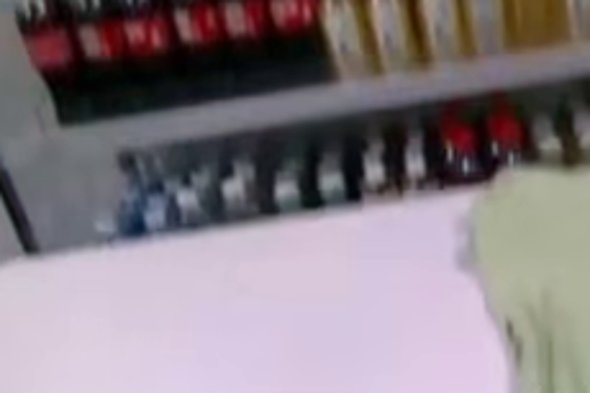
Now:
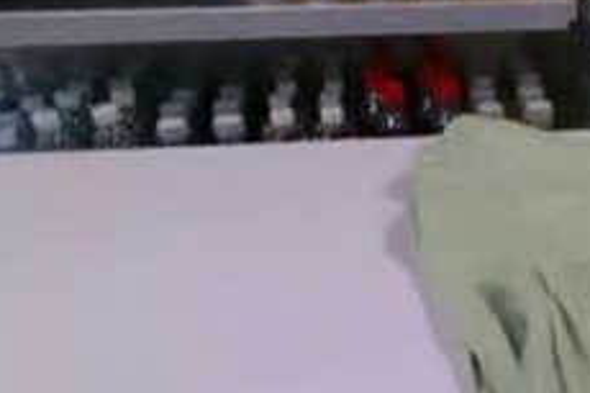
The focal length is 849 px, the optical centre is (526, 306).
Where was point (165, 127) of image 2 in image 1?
[280, 193]
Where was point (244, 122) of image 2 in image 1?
[344, 180]
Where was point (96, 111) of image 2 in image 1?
[225, 186]
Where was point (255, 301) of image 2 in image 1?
[369, 309]
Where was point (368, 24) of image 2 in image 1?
[438, 88]
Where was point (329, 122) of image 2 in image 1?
[413, 173]
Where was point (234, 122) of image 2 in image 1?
[336, 181]
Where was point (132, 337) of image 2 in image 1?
[297, 337]
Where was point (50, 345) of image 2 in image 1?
[250, 346]
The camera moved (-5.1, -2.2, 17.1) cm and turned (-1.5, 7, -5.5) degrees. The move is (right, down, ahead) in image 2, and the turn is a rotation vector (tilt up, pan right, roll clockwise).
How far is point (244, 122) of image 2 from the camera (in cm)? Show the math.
In image 1: (344, 180)
Lens distortion: small
Without the rotation = (344, 180) rotated by (1.5, -7, 5.5) degrees = (246, 130)
Parallax in y = 130 − 122 = 8 px, too small to triangulate
Depth ≈ 120.1 cm
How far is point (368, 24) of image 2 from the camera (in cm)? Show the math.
In image 1: (438, 88)
Lens distortion: small
Without the rotation = (438, 88) rotated by (1.5, -7, 5.5) degrees = (354, 47)
Parallax in y = 47 − 24 = 23 px
Pixels from centre = 47 − 306 = -259 px
Depth = (focal length × move down − pixels from centre × move ahead) ÷ parallax = (849 × (-2.2) − (-259) × 17.1) ÷ 23 = (-1867.8 − (-4428.9)) ÷ 23 = 2561.1 ÷ 23 = 111.4 cm
